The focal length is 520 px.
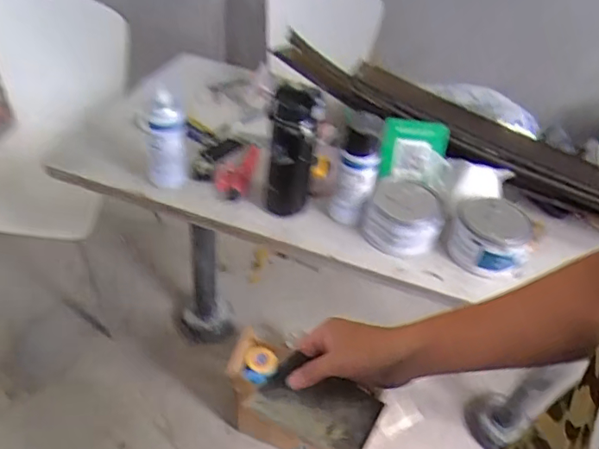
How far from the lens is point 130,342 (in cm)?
148.7

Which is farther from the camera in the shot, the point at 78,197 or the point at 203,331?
the point at 203,331

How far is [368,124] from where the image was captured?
86.7 centimetres

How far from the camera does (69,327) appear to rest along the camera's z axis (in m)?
1.565

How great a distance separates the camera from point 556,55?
1435mm

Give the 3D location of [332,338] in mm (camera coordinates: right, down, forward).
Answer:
(34, 116, 521)

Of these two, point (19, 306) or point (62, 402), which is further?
point (19, 306)

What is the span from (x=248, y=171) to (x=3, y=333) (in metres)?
1.024

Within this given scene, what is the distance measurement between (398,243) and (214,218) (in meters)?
0.324

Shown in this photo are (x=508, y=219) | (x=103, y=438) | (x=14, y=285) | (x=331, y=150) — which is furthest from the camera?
(x=14, y=285)

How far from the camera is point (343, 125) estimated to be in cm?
106.4

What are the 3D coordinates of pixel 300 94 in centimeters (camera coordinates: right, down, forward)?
(0.2, -20.6, 81.7)

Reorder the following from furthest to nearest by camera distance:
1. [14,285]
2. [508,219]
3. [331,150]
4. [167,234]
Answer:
[167,234] → [14,285] → [331,150] → [508,219]

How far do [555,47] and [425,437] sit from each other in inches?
43.46

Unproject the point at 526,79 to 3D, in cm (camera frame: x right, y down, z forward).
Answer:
(62.0, -39.8, 141.3)

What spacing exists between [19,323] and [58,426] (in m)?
0.397

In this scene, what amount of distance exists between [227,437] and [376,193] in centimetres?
78.9

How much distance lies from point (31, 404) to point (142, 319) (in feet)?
1.158

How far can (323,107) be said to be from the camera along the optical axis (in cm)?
81.7

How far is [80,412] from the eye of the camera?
1.339 m

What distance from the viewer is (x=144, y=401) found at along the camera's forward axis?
1.393 meters

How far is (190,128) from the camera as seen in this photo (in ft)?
3.493

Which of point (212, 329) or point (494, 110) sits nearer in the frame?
point (494, 110)
